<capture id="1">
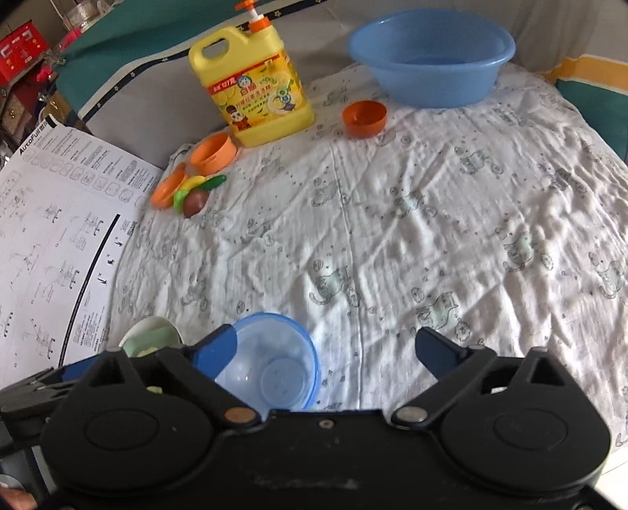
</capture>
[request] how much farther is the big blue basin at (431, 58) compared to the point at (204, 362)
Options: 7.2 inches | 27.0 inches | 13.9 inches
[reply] 13.9 inches
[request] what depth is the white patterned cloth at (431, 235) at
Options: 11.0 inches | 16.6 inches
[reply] 11.0 inches
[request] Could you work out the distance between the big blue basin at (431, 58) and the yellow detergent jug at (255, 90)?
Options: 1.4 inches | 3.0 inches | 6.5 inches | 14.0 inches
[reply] 14.0 inches
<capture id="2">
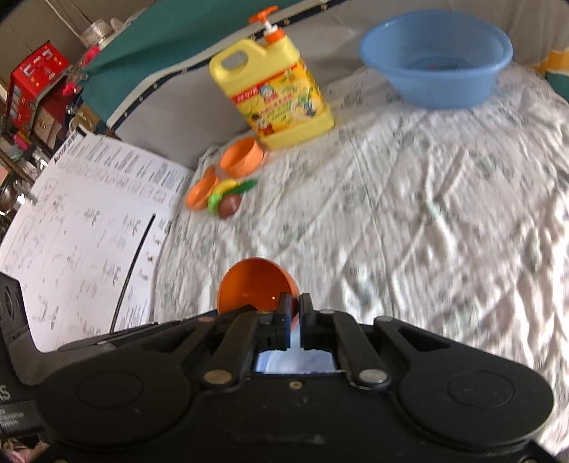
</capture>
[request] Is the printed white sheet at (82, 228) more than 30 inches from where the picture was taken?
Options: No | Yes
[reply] No
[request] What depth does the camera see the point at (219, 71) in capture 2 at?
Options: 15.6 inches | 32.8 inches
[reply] 15.6 inches
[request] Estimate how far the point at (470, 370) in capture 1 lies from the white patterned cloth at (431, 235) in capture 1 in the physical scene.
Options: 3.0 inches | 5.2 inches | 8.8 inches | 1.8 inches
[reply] 8.8 inches
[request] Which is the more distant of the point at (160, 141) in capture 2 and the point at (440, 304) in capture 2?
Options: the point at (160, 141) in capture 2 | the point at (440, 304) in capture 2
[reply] the point at (160, 141) in capture 2
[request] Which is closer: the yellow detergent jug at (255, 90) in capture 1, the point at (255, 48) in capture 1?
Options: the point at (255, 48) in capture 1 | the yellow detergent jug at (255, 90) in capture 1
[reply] the point at (255, 48) in capture 1
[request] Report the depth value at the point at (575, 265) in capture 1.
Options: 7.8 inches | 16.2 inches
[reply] 7.8 inches
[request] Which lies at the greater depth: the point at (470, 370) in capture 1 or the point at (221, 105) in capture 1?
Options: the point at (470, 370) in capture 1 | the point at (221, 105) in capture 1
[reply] the point at (221, 105) in capture 1
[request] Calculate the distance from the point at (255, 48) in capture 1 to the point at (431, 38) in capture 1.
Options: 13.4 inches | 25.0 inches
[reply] 13.4 inches
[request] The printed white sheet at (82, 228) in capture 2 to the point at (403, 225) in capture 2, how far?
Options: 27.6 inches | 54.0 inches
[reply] 27.6 inches
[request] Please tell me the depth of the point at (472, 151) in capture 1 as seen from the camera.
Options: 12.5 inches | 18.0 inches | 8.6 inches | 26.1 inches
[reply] 12.5 inches
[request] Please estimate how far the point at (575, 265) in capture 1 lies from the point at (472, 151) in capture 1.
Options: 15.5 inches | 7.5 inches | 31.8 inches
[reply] 7.5 inches
